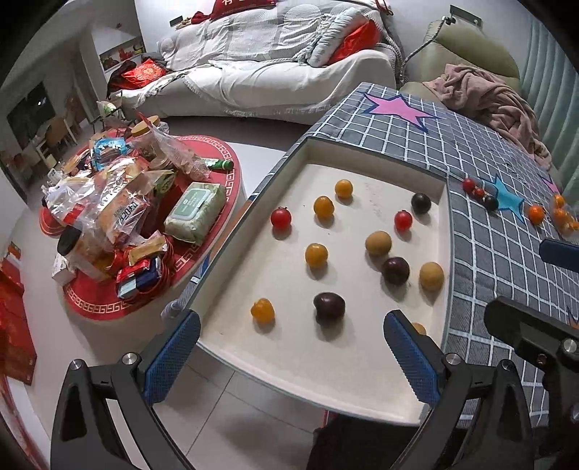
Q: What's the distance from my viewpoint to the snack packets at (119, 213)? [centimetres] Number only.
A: 40.1
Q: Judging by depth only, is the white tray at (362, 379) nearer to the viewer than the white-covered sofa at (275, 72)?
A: yes
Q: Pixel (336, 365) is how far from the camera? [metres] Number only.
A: 0.166
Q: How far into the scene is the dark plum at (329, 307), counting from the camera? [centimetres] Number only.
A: 17.3
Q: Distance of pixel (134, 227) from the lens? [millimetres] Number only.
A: 404
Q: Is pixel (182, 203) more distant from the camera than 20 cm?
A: yes
